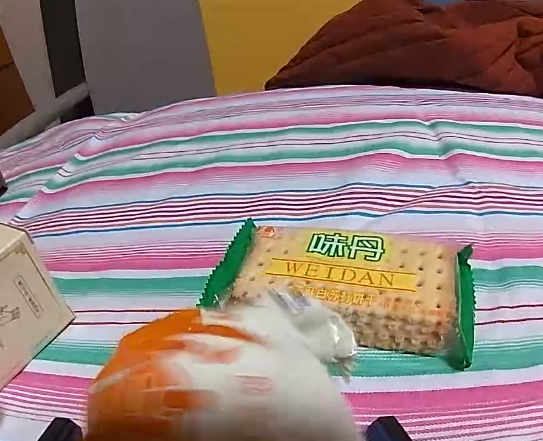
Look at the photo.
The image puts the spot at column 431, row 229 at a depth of 195 mm.
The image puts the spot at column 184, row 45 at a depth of 922 mm.
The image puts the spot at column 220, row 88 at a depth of 950 mm.
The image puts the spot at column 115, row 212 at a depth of 256 mm.
